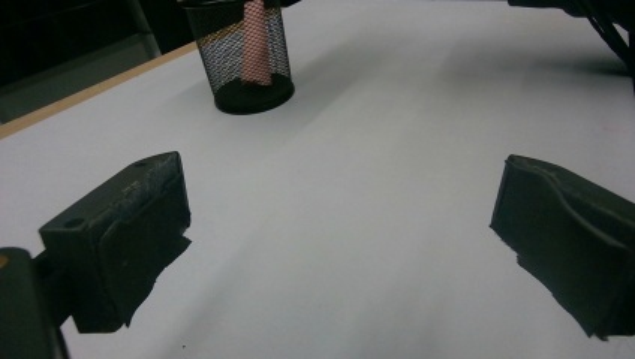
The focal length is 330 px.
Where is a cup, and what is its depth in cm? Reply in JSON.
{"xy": [241, 57], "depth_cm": 28.6}
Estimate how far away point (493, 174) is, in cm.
21.3
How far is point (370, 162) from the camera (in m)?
0.24
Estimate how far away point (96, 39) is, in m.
1.49
